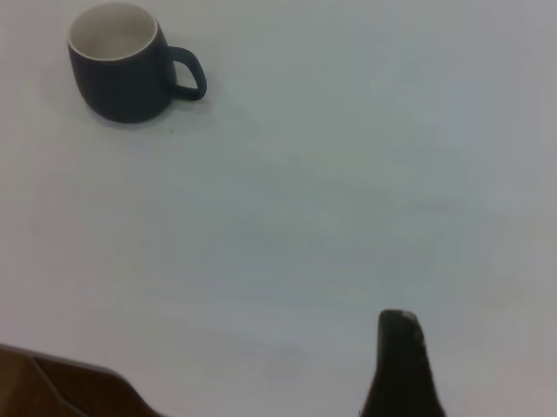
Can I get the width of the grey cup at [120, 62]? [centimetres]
9.2 centimeters
